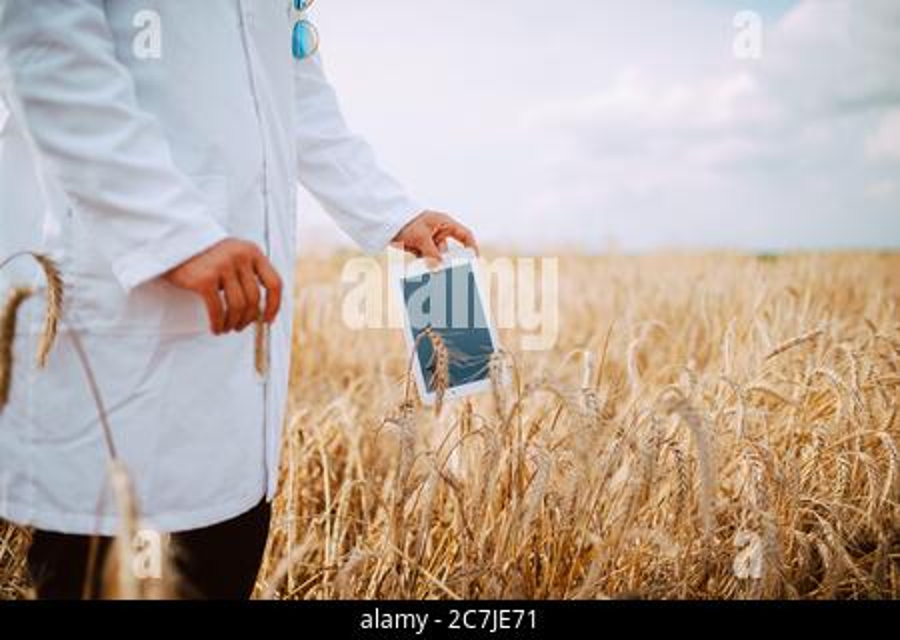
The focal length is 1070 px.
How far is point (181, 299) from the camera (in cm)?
122.6
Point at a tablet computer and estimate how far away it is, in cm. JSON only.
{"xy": [449, 321], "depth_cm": 147.4}
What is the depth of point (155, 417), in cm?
121.9
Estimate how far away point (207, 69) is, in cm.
123.7
